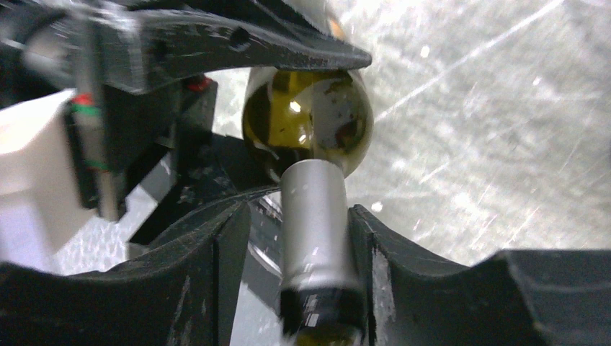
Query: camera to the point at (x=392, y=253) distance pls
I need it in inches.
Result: The point at (x=392, y=253) lies at roughly 3.3 inches from the camera.
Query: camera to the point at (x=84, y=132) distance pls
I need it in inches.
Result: The point at (x=84, y=132) lies at roughly 4.1 inches from the camera.
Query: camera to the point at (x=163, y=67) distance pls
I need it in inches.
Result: The point at (x=163, y=67) lies at roughly 3.8 inches from the camera.
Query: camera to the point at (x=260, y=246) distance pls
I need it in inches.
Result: The point at (x=260, y=246) lies at roughly 15.2 inches from the camera.
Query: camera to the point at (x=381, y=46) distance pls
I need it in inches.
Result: The point at (x=381, y=46) lies at roughly 12.2 inches from the camera.
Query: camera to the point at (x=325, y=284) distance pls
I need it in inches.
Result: The point at (x=325, y=284) lies at roughly 4.4 inches from the camera.
